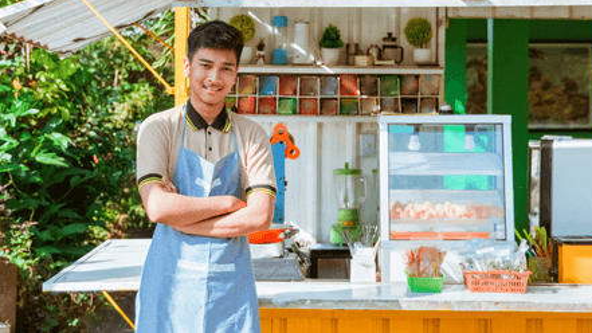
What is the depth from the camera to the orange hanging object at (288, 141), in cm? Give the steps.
Opposite edges: (274, 125), (296, 158)
Physical span across the line of sight ≈ 31.3 cm
Span in pixels = √((296 − 274)² + (158 − 125)²) = 40 px
Focal length ≈ 610 px
Distance from the camera = focal length × physical span / span in pixels = 610 × 31.3 / 40 = 477.3 cm
